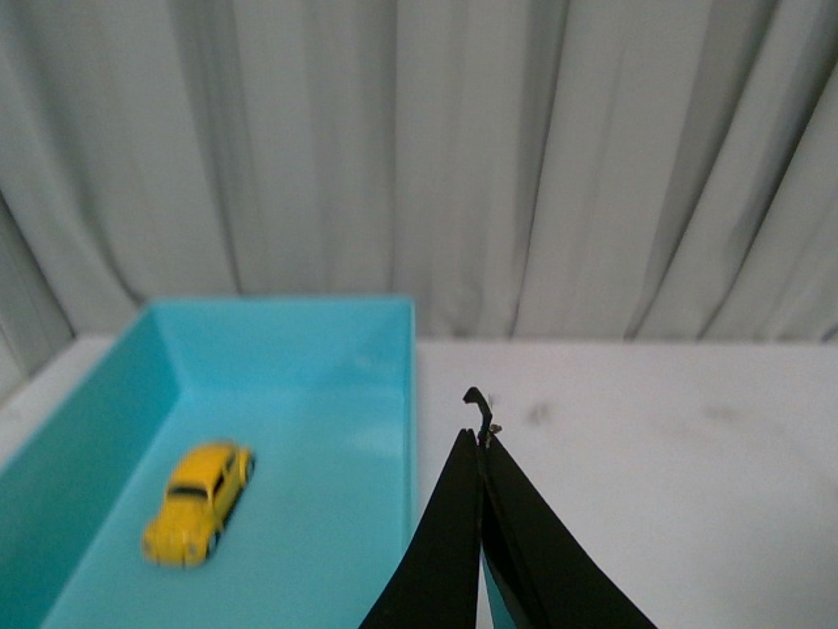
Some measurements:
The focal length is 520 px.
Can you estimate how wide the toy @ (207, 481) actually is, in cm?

5 cm

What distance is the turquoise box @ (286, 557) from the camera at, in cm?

36 cm

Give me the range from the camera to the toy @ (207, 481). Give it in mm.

369 mm

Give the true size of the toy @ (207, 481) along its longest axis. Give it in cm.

10 cm

